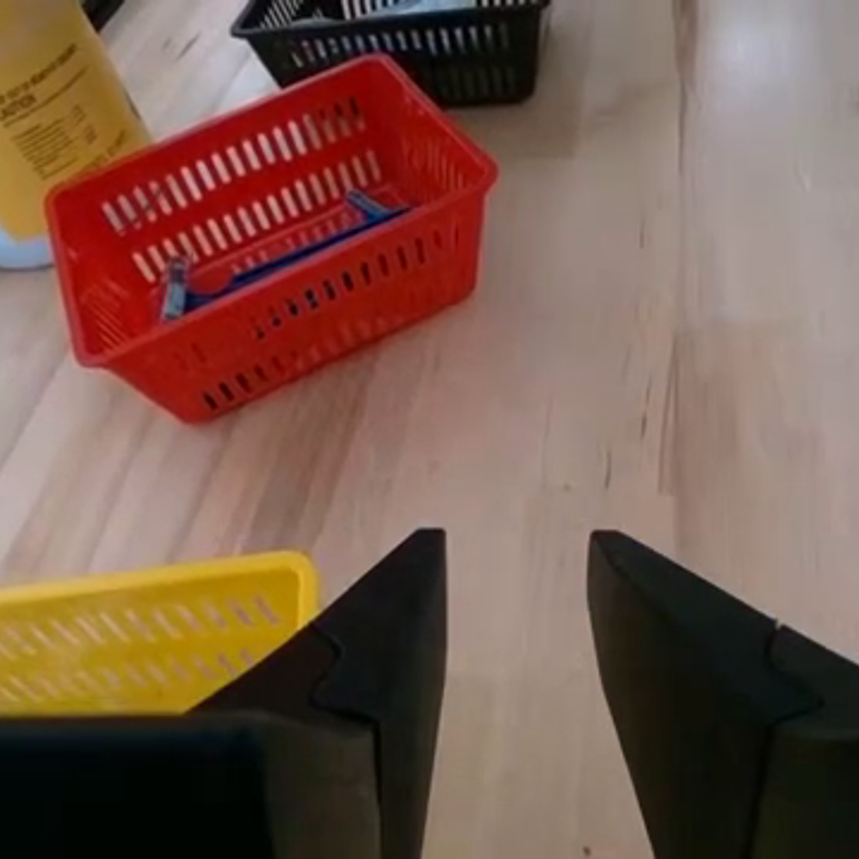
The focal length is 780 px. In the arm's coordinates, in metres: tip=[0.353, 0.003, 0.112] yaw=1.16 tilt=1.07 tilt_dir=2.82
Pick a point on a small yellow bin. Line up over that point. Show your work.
Small yellow bin: pixel (127, 643)
Going straight down, the gripper lands at: (566, 805)
Error right in the picture ~ -0.111 m
Error up in the picture ~ 0.035 m
Picture right, in the arm's axes = (cos(yaw), sin(yaw)) = (cos(1.16), sin(1.16)) = (0.399, 0.917)
Picture up, in the arm's axes = (-sin(yaw), cos(yaw)) = (-0.917, 0.399)
Move = error right * picture right + error up * picture up = -0.111 * (0.399, 0.917) + 0.035 * (-0.917, 0.399) = (-0.076, -0.088) m
Target = tip + move = (0.353, 0.003) + (-0.076, -0.088) = (0.277, -0.085) m
Length of the move = sqrt((-0.076)**2 + (-0.088)**2) = 0.116 m
Already lined up (within 0.02 m)? 0.116 >= 0.02, so no
